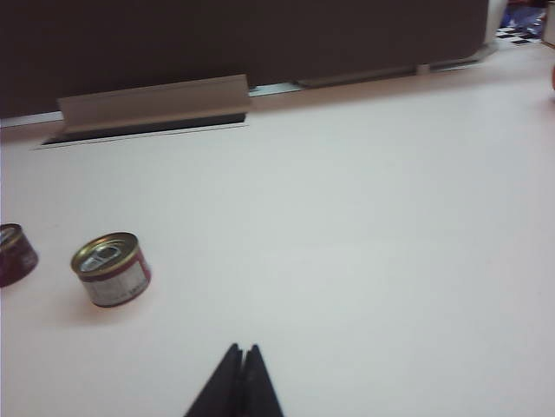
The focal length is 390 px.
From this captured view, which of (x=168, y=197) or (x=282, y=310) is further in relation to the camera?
(x=168, y=197)

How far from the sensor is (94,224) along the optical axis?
44.3 cm

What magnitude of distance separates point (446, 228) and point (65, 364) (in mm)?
320

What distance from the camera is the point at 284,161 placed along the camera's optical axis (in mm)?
509

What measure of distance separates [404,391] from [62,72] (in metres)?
0.802

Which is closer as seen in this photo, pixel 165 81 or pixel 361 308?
pixel 361 308

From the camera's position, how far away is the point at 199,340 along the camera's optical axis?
0.282 m

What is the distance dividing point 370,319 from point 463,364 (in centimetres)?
6.3

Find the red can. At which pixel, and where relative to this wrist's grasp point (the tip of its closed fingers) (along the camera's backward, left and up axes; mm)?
(16, 252), offset (-274, 240, -5)

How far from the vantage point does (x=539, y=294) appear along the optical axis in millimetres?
273

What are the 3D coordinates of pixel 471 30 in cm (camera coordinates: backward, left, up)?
(-67.0, -31.9, 29.8)

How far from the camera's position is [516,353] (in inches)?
9.40

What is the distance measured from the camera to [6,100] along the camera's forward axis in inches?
31.45

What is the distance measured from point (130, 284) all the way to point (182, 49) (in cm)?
52.1

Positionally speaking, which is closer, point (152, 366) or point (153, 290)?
point (152, 366)

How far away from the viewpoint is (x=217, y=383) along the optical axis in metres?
0.083

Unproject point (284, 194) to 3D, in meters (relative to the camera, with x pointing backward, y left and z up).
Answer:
(-0.439, -0.003, 0.015)

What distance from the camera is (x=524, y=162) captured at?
42.0 centimetres
